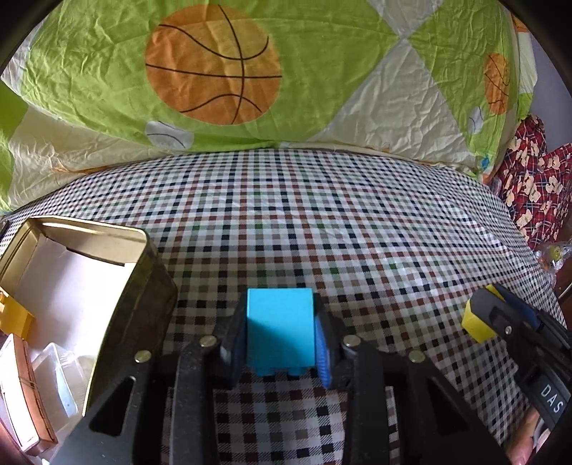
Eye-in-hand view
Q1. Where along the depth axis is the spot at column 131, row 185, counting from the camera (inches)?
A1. Around 8.7 inches

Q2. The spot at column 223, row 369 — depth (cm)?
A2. Around 6.8 centimetres

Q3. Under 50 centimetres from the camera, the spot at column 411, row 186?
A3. Yes

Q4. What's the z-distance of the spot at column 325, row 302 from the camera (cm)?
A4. Around 14.5 centimetres

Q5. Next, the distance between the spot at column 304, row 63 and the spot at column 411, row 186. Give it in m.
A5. Around 0.218 metres

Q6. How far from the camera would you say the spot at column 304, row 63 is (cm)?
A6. Around 18.7 centimetres

